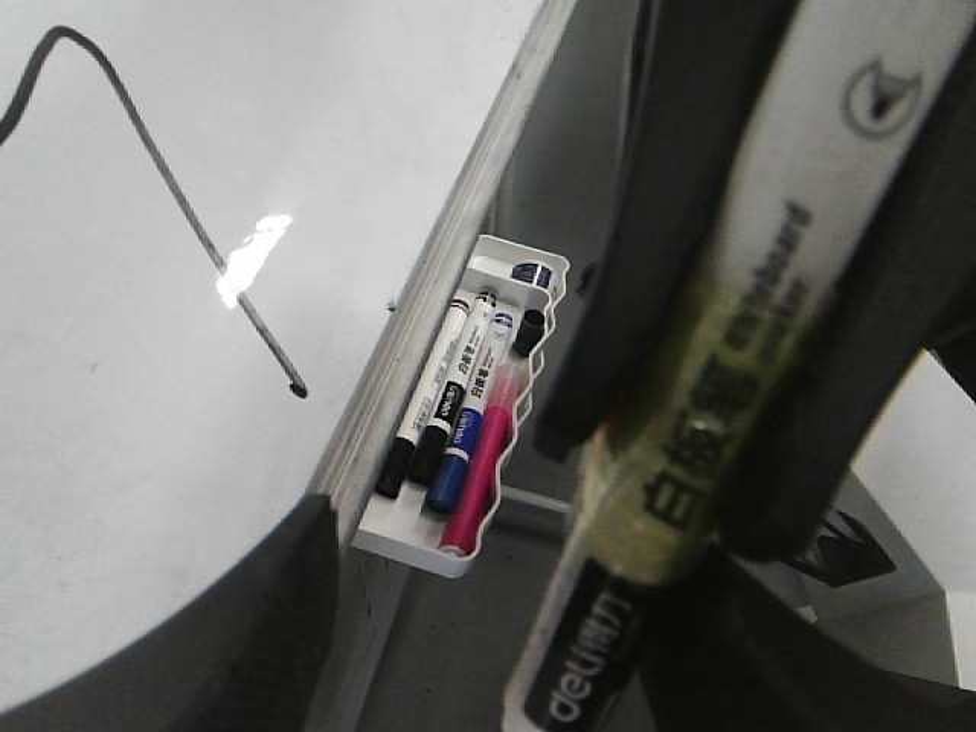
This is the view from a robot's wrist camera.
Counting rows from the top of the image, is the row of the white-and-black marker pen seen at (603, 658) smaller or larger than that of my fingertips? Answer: Larger
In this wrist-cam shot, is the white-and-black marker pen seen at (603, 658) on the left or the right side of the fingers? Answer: Right!
